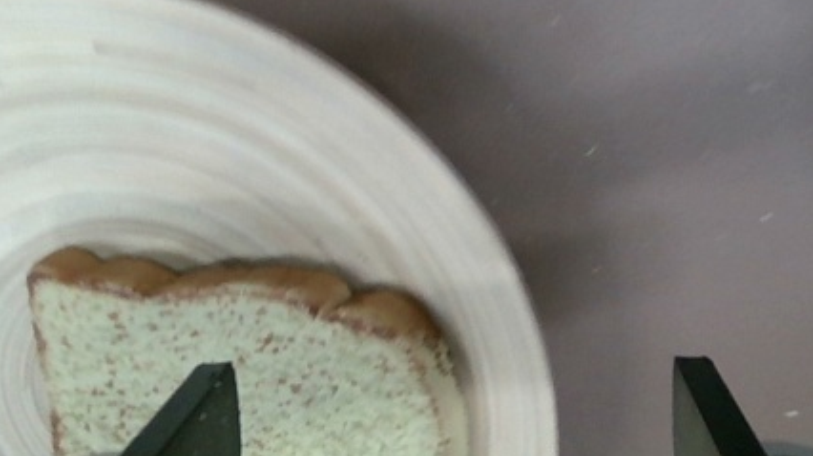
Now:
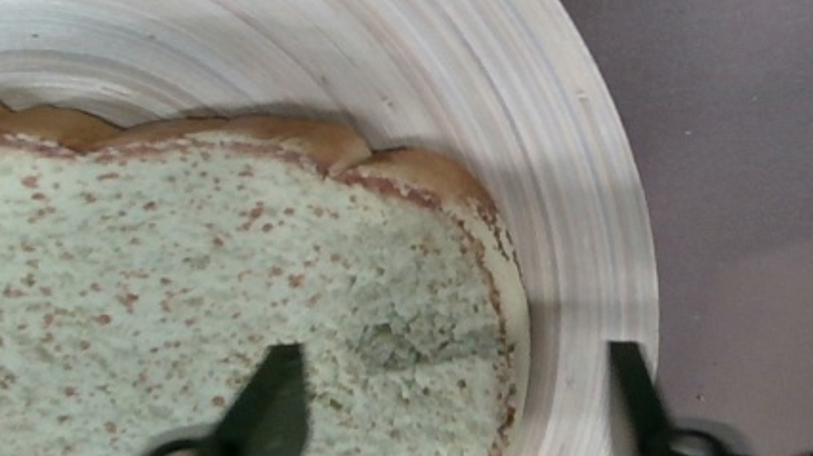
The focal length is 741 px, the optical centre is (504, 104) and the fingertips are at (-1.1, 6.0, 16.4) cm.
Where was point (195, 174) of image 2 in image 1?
[226, 312]
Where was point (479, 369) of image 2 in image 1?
[426, 455]
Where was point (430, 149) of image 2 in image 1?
[392, 290]
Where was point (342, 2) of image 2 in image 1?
[328, 192]
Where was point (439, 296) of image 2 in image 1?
[395, 402]
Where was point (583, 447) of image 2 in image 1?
out of view
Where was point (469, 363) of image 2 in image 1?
[418, 451]
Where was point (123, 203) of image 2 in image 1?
[176, 331]
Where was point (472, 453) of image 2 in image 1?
out of view
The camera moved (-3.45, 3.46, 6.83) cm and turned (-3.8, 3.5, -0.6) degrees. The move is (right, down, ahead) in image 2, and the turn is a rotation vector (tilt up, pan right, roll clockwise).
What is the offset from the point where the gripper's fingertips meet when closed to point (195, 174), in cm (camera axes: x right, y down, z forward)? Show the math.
In image 1: (226, 312)
Lens distortion: small
Without the rotation = (226, 312) rotated by (3.8, -3.5, 0.6) degrees = (176, 261)
Shift in y = 261 - 174 = 87 px
Pixels from centre = 261 - 104 = 157 px
Depth = (focal length × move down - pixels from centre × move ahead) / shift = (741 × 3.46 - 157 × 6.83) / 87 = (2563.86 - 1072.31) / 87 = 1491.55 / 87 = 17.1 cm
Right of the camera = (x - centre x) × depth / focal length = (195 - 504) × 17.1 / 741 = -7.1 cm
Down from the camera = (y - centre y) × depth / focal length = (174 - 104) × 17.1 / 741 = 1.6 cm
Offset = (right, down, depth) - fingertips = (-7.1, 1.6, 17.1) - (-1.1, 6.0, 16.4) = (-6.0, -4.4, 0.7) cm
Would closing now pinch that exact spot? no
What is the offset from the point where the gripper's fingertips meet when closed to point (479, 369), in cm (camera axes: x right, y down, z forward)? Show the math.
In image 1: (426, 455)
Lens distortion: small
Without the rotation = (426, 455) rotated by (3.8, -3.5, 0.6) degrees = (379, 398)
Shift in x = 379 - 479 = -100 px
Pixels from centre = 379 - 504 = -125 px
Depth = (focal length × move right - pixels from centre × move ahead) / shift = (741 × (-3.45) - (-125) × 6.83) / (-100) = (-2556.45 - (-853.75)) / (-100) = -1702.7 / (-100) = 17.0 cm
Right of the camera = (x - centre x) × depth / focal length = (479 - 504) × 17.0 / 741 = -0.6 cm
Down from the camera = (y - centre y) × depth / focal length = (369 - 104) × 17.0 / 741 = 6.1 cm
Offset = (right, down, depth) - fingertips = (-0.6, 6.1, 17.0) - (-1.1, 6.0, 16.4) = (0.5, 0.1, 0.6) cm
Would closing now pinch that exact spot? maybe
